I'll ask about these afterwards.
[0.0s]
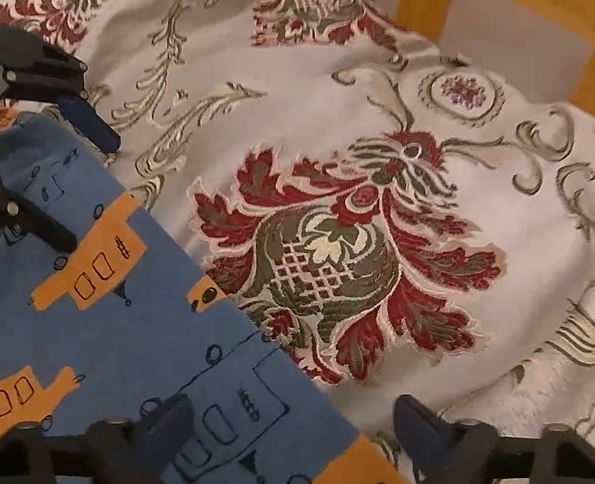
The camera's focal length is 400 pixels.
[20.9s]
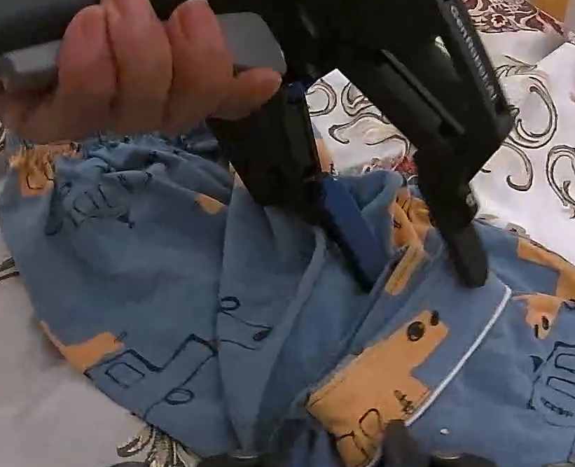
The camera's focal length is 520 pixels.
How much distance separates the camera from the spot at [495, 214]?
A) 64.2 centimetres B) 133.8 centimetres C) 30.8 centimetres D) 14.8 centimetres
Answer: C
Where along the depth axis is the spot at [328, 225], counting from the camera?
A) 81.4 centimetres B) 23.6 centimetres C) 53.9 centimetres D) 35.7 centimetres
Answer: B
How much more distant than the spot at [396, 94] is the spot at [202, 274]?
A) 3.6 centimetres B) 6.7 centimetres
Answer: B
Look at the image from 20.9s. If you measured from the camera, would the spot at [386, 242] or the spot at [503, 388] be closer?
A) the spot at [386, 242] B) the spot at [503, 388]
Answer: B
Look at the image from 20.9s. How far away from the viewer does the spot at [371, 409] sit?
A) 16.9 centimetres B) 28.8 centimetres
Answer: A
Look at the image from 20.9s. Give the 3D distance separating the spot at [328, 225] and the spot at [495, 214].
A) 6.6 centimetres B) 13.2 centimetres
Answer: B
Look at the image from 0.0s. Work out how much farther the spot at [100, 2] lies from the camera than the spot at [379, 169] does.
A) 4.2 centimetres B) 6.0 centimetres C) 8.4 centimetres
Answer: C
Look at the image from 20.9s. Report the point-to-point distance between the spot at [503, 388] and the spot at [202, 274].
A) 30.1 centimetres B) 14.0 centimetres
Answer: B
